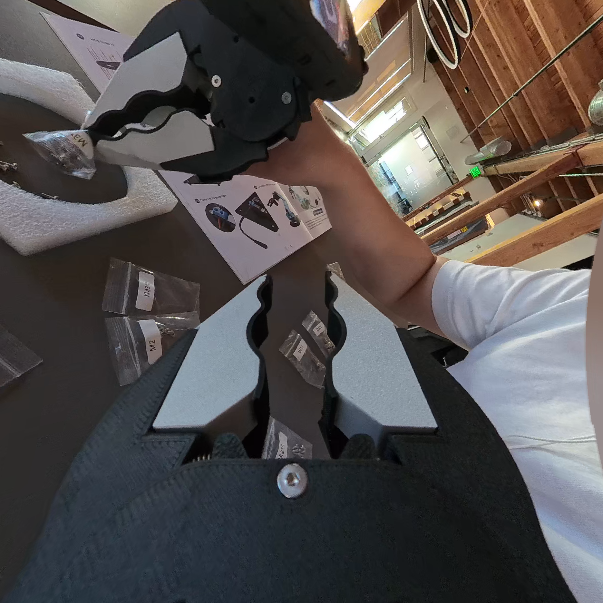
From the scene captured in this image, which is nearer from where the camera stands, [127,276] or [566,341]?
[127,276]

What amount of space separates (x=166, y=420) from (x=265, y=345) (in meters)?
0.181

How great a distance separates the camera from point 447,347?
2.531 m

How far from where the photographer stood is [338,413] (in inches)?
2.84

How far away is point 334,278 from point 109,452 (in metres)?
0.100

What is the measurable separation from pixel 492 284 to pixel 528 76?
6174 millimetres

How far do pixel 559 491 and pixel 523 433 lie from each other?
0.040 m

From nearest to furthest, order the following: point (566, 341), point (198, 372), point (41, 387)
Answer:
1. point (198, 372)
2. point (41, 387)
3. point (566, 341)

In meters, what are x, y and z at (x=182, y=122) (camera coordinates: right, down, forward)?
(-0.075, -0.112, 0.162)

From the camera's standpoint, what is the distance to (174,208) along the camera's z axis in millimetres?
235

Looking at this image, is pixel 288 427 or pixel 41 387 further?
pixel 288 427

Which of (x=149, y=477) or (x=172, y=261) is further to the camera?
(x=172, y=261)

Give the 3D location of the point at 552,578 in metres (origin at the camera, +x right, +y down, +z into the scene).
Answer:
(0.040, 0.045, 0.042)

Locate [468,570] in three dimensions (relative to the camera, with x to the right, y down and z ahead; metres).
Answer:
(0.026, 0.041, 0.040)

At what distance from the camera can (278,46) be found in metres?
0.107

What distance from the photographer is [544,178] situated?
3571 mm

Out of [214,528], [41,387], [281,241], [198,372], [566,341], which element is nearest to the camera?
[214,528]

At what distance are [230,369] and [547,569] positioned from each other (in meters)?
0.075

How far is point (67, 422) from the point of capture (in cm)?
12.3

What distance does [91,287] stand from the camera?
15.6 cm

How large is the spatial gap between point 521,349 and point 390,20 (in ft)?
23.938

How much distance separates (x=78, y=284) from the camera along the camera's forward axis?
0.151 m

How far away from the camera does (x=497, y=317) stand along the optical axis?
292 millimetres
